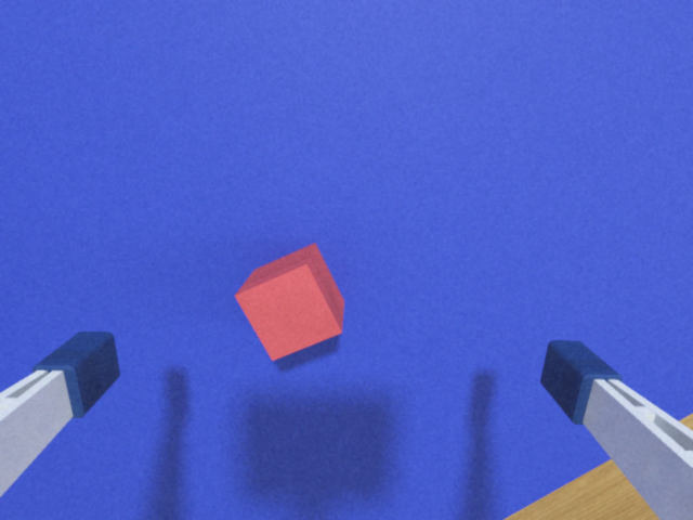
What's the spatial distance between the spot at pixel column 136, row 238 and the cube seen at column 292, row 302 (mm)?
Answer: approximately 65 millimeters
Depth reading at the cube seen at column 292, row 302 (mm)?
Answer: approximately 117 millimeters
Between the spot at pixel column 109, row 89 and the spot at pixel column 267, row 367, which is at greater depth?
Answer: the spot at pixel column 267, row 367
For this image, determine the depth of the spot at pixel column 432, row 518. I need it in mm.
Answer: approximately 174 millimeters
